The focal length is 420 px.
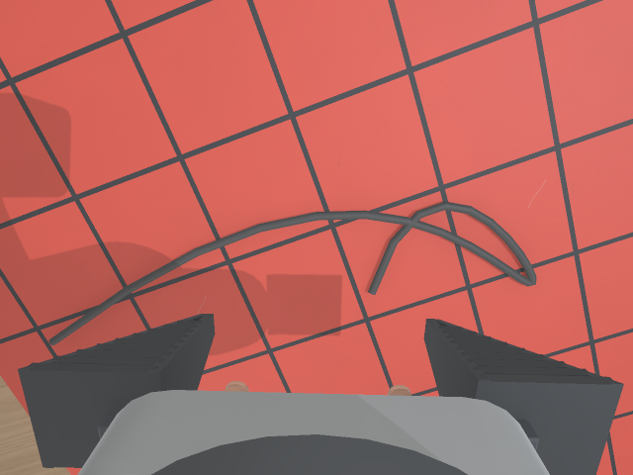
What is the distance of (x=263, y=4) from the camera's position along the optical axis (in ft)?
0.504

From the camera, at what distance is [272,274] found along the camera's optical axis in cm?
18.8

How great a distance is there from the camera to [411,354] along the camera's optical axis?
201 millimetres

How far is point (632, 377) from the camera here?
20.6cm

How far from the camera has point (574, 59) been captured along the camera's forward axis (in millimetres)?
160

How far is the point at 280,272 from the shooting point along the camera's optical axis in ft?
0.615

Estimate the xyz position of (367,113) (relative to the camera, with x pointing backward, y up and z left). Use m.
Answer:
(-0.166, 0.050, -0.020)

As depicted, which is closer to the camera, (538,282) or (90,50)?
(90,50)

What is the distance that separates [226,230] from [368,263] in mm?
65

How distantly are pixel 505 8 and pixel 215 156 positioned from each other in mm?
125

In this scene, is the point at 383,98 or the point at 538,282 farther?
the point at 538,282

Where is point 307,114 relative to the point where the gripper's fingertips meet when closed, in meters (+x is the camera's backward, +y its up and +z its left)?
(-0.027, 0.079, 0.005)

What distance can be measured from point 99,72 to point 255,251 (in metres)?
0.093

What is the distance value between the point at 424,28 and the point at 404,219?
0.074 metres

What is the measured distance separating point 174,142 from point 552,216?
163 mm

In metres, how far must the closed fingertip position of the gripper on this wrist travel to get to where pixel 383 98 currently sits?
0.092

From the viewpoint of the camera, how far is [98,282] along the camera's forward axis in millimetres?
188

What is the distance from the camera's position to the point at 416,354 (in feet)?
0.661

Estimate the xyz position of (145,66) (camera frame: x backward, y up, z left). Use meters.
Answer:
(-0.160, 0.066, 0.066)

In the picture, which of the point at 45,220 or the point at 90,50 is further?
the point at 45,220

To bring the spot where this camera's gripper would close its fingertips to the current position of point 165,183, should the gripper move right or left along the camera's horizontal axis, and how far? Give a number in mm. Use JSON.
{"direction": "left", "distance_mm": 64}

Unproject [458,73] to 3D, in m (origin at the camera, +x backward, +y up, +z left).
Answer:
(-0.162, 0.064, -0.055)

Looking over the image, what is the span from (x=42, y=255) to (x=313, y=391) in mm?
140

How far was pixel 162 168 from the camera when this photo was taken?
0.172 m
